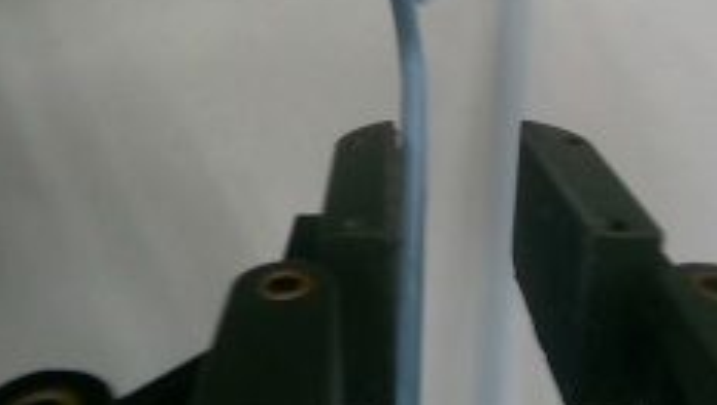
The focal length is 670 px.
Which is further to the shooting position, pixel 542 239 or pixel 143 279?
pixel 143 279

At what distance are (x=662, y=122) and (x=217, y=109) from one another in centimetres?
16.0

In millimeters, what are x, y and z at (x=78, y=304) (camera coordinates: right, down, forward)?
(-84, 30, 211)

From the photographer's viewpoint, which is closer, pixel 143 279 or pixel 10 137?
pixel 143 279

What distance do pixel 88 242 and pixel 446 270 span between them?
11.4cm

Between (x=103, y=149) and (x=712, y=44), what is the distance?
22.9 centimetres

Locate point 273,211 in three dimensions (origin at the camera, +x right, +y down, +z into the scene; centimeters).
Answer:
(-2.7, 0.3, 22.3)

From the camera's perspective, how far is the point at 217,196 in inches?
8.87

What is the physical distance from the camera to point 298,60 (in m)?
0.25

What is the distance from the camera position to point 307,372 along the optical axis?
0.203 feet

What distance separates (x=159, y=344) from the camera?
0.20 metres

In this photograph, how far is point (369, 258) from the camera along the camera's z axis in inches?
3.13

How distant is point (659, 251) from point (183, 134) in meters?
0.19

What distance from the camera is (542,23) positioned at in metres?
0.26

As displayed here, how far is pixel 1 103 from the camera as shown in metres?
0.24

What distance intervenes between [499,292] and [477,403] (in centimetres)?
3.4

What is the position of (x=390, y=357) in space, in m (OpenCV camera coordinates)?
(0.004, 0.018, 0.080)

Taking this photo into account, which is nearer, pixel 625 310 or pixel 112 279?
pixel 625 310

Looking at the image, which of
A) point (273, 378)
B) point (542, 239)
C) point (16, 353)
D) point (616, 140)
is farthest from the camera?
point (616, 140)

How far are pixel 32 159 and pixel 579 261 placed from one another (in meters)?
0.21

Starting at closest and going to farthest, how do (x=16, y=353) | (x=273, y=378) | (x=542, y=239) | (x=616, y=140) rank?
1. (x=273, y=378)
2. (x=542, y=239)
3. (x=16, y=353)
4. (x=616, y=140)

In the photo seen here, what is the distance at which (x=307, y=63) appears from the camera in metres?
0.25

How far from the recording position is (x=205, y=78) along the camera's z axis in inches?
9.65
